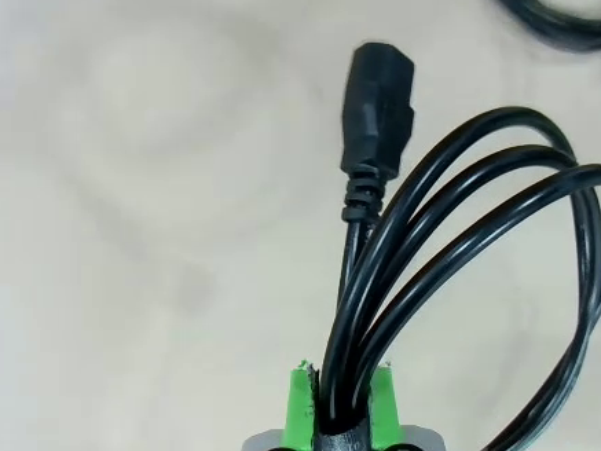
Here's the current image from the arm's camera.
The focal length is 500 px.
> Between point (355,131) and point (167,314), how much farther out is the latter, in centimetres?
about 19.8 cm
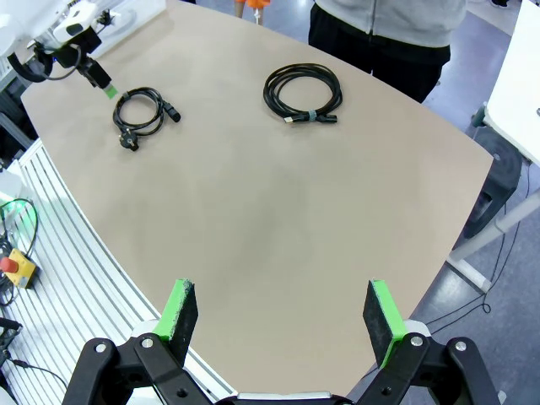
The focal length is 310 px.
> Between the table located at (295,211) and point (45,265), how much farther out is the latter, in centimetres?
about 16.5 cm
